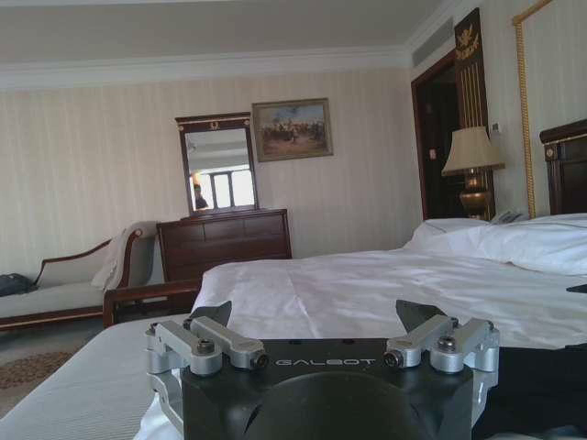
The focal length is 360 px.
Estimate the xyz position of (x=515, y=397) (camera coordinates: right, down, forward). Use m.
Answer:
(0.275, 0.216, 0.450)

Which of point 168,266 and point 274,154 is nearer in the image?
point 168,266

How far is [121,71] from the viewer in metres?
3.52

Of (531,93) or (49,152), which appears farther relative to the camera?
(49,152)

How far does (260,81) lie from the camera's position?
3733 millimetres

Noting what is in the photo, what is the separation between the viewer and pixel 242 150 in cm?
368.3

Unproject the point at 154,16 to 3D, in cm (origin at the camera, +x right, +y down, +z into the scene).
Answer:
(-110.8, -162.9, 280.6)

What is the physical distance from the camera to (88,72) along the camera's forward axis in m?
3.46

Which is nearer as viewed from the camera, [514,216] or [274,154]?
[514,216]

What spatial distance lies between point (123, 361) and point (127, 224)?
2.69 m

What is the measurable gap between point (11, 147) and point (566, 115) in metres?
4.50

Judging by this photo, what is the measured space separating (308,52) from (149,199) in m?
2.23

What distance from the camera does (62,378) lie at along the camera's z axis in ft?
3.62

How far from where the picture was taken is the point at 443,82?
3.72 metres

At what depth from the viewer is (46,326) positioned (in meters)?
3.31

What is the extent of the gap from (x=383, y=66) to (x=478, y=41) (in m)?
1.25

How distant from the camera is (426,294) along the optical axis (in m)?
0.96

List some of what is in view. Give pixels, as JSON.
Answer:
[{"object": "shirt", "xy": [541, 385]}]
